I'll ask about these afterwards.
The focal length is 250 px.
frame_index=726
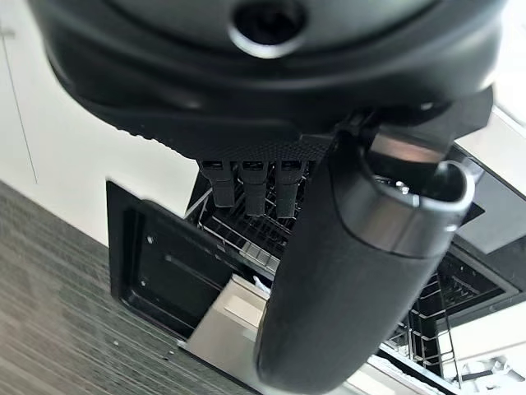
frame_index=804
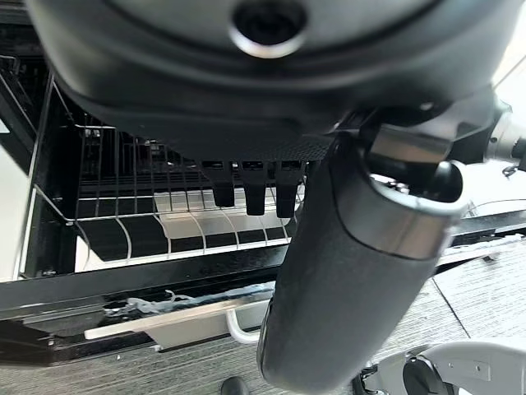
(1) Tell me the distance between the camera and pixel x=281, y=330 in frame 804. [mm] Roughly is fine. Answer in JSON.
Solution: {"answer_mm": 77}
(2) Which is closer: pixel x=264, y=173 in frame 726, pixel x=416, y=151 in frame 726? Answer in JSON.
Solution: {"answer": "pixel x=416, y=151 in frame 726"}
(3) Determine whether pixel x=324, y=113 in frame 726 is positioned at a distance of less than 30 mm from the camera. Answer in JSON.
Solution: {"answer": false}
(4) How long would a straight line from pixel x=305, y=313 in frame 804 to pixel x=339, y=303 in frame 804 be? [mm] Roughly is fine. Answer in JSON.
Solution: {"answer_mm": 11}
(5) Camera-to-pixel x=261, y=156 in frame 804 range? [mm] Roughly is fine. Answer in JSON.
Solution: {"answer_mm": 85}
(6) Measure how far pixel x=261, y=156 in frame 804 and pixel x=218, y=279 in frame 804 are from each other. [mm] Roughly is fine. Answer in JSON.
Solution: {"answer_mm": 86}
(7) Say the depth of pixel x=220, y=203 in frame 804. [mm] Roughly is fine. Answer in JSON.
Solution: {"answer_mm": 160}
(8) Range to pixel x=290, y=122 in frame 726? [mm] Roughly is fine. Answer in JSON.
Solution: {"answer_mm": 56}
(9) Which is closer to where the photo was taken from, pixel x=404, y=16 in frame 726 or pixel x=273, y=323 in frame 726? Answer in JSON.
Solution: {"answer": "pixel x=404, y=16 in frame 726"}
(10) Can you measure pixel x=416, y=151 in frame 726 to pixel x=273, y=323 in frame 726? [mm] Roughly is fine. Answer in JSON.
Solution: {"answer_mm": 63}
